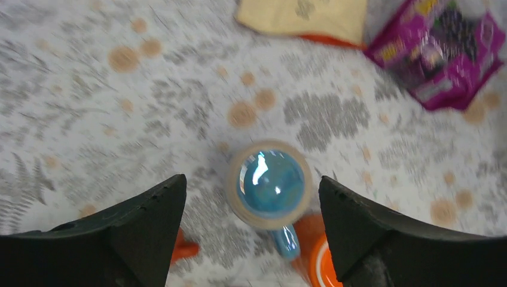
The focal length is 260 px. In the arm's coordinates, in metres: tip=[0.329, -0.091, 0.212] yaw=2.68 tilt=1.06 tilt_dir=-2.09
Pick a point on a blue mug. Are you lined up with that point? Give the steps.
Blue mug: at (268, 189)
Where the gripper would land if lowered straight down: (241, 184)
Offset right in the picture: about 0.024 m
Offset up in the picture: about -0.005 m
Picture right, in the arm's axes = (cos(yaw), sin(yaw)) = (cos(2.68), sin(2.68)) = (-0.895, 0.445)
Picture up, in the arm's axes = (-sin(yaw), cos(yaw)) = (-0.445, -0.895)
Move = offset right * picture right + offset up * picture up = 0.024 * (-0.895, 0.445) + (-0.005) * (-0.445, -0.895) = (-0.019, 0.015) m
New position = tip + move = (0.329, -0.091) + (-0.019, 0.015) = (0.310, -0.076) m
Distance to move = sqrt((-0.019)^2 + 0.015^2) = 0.024 m
Lined up (within 0.02 m)? 0.024 >= 0.02, so no
